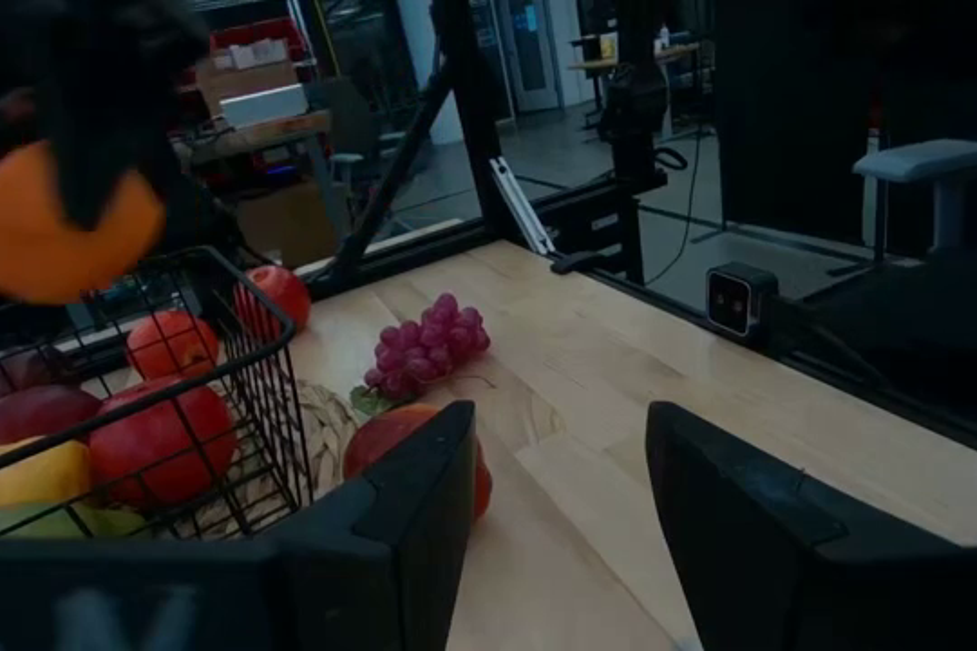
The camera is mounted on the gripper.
(1) Seen through the back of a slide of this image, which side holds the fruit @ (145, 436), right or left?
Solution: Right.
(2) With the gripper at the image centre, which of its sides is more likely to bump the yellow pepper @ (49, 478), left or right?
Solution: Left.
